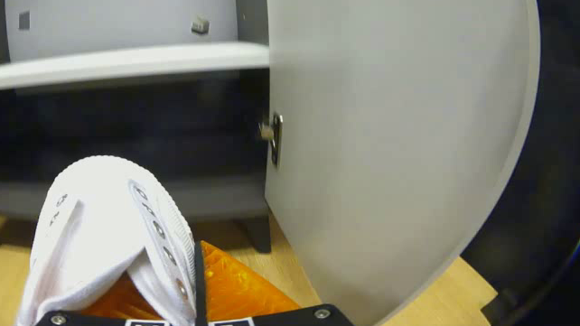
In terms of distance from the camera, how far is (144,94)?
486 mm

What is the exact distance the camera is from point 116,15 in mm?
403

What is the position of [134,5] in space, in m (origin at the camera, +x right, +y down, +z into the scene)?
(-0.275, -0.333, 0.407)

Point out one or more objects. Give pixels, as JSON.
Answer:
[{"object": "white canvas shoe", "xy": [106, 222]}]

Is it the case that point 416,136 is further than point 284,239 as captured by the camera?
No

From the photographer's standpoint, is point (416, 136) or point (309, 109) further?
point (309, 109)

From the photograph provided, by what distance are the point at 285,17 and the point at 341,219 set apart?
200 mm

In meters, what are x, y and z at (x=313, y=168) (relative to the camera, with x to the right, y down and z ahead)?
(0.021, 0.006, 0.254)

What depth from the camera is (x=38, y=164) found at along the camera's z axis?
0.346 m

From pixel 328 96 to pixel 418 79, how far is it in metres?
0.091

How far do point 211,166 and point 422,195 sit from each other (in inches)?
13.18

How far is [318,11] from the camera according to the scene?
0.185 meters

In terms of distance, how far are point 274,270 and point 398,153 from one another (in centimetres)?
32.0

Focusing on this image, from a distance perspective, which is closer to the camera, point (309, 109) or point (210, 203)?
point (309, 109)

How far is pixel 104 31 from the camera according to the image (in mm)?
409

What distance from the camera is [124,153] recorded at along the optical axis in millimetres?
427

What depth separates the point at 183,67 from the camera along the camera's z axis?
0.258m

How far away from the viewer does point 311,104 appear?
237 millimetres
